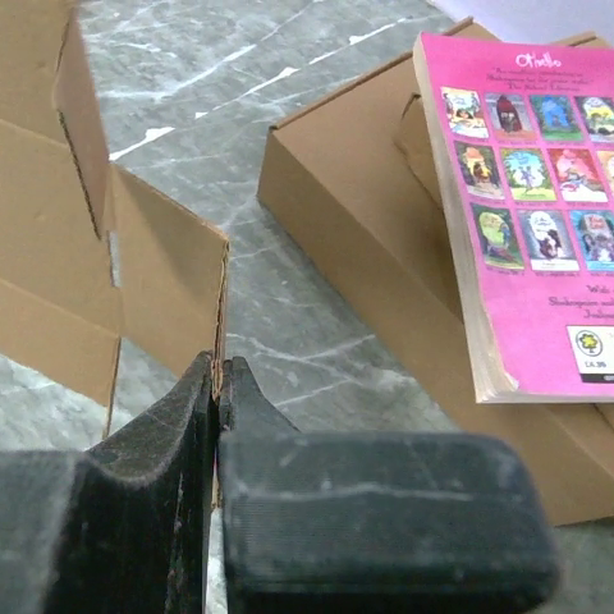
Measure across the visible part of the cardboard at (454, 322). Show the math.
Actual span: about 26.3 cm
Edge pixels: (319, 101), (576, 522)
Span in pixels = sqrt((576 - 319)^2 + (522 - 101)^2) = 493 px
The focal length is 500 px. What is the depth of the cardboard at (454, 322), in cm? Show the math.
Distance from the camera = focal length * actual span / span in pixels = 500 * 26.3 / 493 = 26.7 cm
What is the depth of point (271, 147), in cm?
29.6
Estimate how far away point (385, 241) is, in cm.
26.0
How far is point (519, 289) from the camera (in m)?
0.21
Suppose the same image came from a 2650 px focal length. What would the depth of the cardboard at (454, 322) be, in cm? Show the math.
Distance from the camera = focal length * actual span / span in pixels = 2650 * 26.3 / 493 = 141.4 cm
